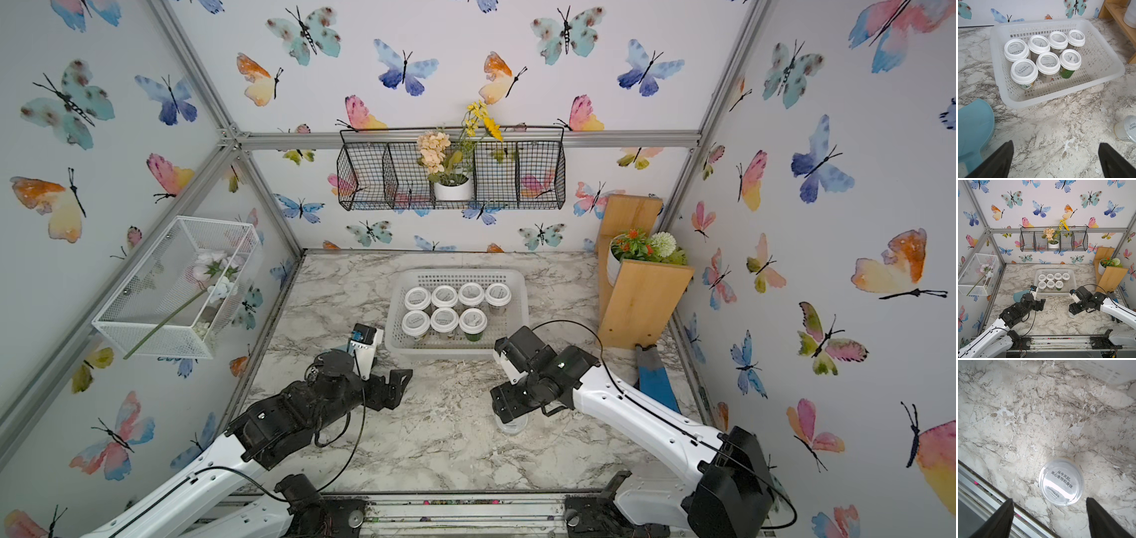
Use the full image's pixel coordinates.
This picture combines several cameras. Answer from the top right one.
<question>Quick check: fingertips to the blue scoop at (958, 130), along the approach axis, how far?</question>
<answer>0.119 m</answer>
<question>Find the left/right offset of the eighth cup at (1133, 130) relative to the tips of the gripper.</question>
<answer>Right by 0.212 m</answer>
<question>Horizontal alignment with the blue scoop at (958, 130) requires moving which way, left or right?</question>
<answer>Left</answer>
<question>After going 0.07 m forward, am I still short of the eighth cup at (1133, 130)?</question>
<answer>Yes</answer>
